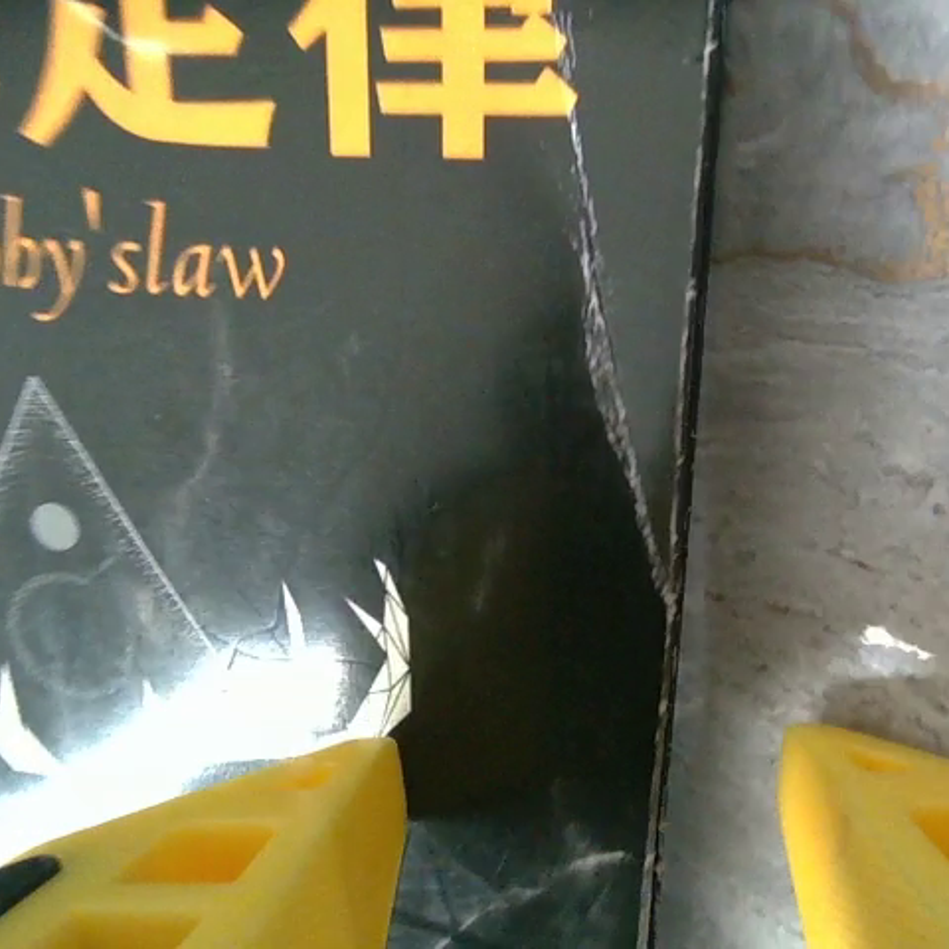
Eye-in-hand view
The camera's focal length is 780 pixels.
jaws-to-book near 325,285 translation	3.1 cm left, then 5.3 cm up, then 2.2 cm forward
